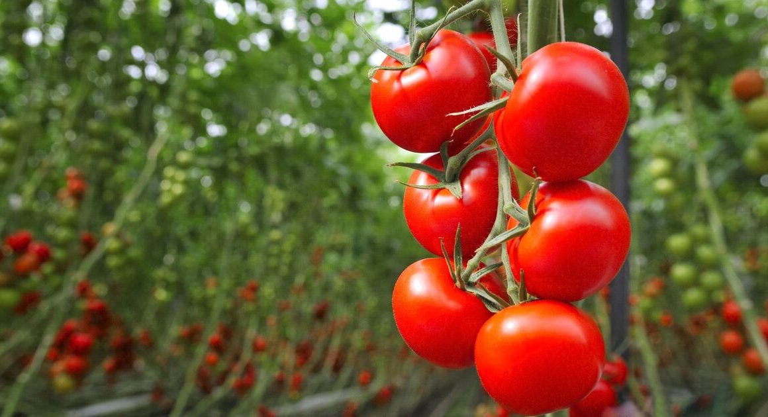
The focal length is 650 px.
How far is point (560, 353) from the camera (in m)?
0.31
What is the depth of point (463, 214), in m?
0.35
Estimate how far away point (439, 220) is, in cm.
35.5
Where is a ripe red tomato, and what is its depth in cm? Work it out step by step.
Position in the image: (564, 113)
Endpoints: (528, 174), (599, 51)
Size in the image = √((599 − 528)² + (174 − 51)²) = 142 px
True size ≈ 6.8 cm
Depth = focal length × true size ÷ size in the image = 650 × 6.8 ÷ 142 = 31.1 cm
